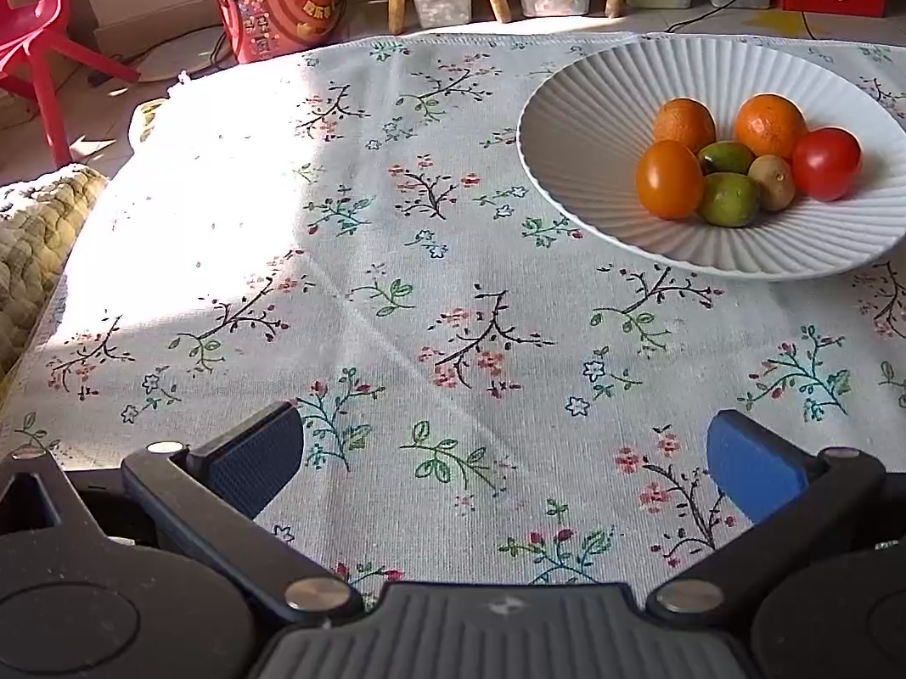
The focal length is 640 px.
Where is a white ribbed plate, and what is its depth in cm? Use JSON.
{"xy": [585, 102], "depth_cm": 35.2}
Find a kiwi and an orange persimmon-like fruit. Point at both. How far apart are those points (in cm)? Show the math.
Kiwi: pixel (776, 182), depth ≈ 29.4 cm
Orange persimmon-like fruit: pixel (667, 180), depth ≈ 28.4 cm
Offset in the image plane ≈ 6.0 cm
Depth offset = 29.4 − 28.4 = 1.0 cm
Total distance = √(offset in the image plane² + depth offset²) = √(6.0² + 1.0²) = 6.1 cm
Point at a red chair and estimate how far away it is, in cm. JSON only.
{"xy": [16, 17], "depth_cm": 104.1}
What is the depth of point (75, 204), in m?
0.381
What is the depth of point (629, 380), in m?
0.257
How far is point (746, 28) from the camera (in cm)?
118.6
